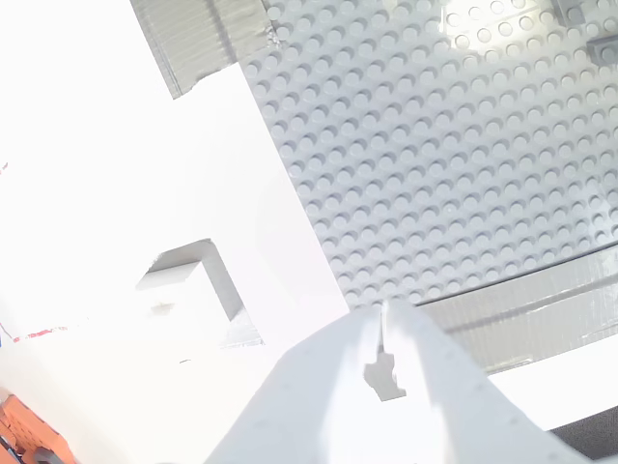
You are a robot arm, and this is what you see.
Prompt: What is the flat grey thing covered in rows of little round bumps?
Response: It's a studded baseplate for toy building bricks.

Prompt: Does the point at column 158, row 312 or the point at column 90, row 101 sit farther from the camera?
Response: point at column 158, row 312

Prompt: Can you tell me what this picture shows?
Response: A bright, overexposed view looks down on a grey studded baseplate taped to a white surface, with a white block beside it, an orange object in the lower left corner and a pale gripper-like shape at the bottom.

